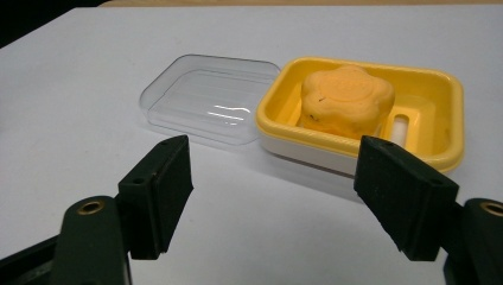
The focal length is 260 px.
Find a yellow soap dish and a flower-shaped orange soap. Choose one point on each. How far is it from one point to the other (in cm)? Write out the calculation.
Yellow soap dish: at (441, 112), depth ≈ 17.9 cm
Flower-shaped orange soap: at (345, 99), depth ≈ 16.8 cm
Difference in the image plane ≈ 7.2 cm
Depth difference = 17.9 − 16.8 = 1.1 cm
Distance = √(difference in the image plane² + depth difference²) = √(7.2² + 1.1²) = 7.3 cm
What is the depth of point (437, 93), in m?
0.19
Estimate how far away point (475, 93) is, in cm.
21.7
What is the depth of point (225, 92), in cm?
27.1
